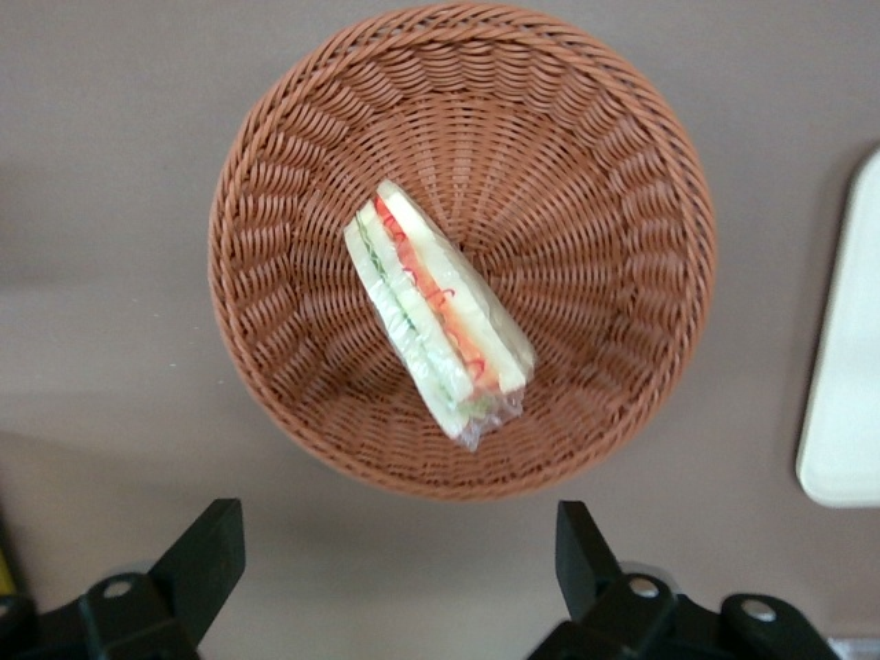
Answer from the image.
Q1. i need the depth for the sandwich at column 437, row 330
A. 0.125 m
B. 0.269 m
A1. B.

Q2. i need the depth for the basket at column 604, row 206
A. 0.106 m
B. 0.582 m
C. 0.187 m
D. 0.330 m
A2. D.

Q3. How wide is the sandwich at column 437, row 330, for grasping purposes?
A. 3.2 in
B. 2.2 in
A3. B.

